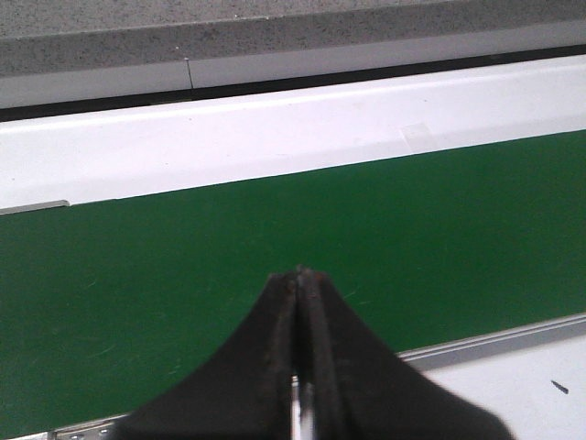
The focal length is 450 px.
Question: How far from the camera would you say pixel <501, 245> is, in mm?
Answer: 331 millimetres from the camera.

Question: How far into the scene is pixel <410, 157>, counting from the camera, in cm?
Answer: The depth is 37.5 centimetres.

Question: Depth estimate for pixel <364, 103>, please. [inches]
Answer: I'd say 19.9 inches.

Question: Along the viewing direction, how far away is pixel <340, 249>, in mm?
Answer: Depth: 323 millimetres.

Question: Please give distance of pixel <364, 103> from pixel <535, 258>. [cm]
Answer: That's roughly 25.3 centimetres.

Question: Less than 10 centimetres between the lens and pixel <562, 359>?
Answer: no

